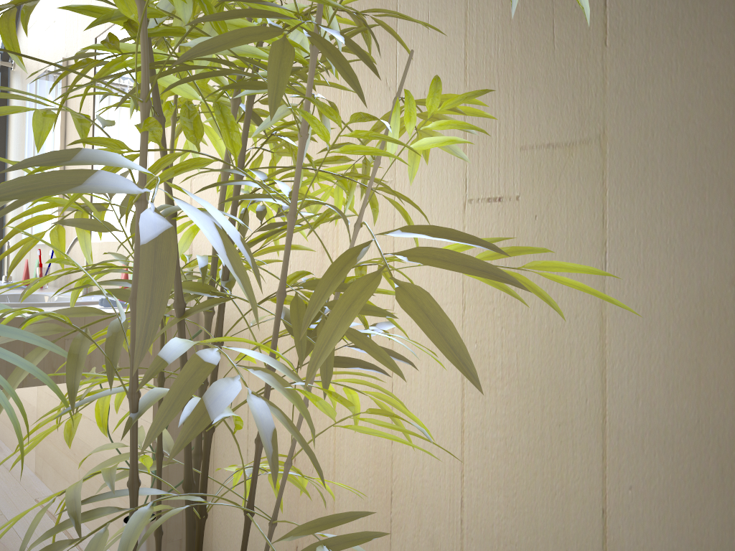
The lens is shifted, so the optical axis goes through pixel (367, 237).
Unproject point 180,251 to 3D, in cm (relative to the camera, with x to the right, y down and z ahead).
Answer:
(-23, 2, 77)

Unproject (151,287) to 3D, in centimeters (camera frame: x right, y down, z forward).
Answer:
(-12, 3, 34)

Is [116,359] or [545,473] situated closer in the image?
[116,359]

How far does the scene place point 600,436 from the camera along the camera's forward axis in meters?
0.92

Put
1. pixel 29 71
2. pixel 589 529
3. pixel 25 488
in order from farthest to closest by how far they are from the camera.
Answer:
pixel 29 71 → pixel 25 488 → pixel 589 529

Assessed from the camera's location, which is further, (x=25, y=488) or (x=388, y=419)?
(x=25, y=488)

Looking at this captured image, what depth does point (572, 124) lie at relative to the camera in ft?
3.18

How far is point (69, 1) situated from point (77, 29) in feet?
0.73

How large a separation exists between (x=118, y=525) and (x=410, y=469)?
47.7 inches

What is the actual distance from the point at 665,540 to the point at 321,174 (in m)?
0.67

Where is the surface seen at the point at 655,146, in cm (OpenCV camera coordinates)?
(40, -13, 87)

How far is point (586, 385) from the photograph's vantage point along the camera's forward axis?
0.94 meters

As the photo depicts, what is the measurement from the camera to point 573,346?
37.7 inches

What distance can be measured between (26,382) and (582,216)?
1.38 meters

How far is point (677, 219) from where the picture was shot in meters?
0.85

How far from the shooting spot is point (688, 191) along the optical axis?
838mm

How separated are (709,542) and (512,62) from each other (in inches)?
29.5

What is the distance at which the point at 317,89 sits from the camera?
1471mm

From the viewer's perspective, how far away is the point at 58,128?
2968 mm

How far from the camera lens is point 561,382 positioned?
971mm

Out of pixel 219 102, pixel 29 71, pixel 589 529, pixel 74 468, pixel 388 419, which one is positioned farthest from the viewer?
pixel 29 71

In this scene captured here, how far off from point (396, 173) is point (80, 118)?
25.8 inches

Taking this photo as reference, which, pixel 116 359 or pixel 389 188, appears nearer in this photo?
pixel 116 359
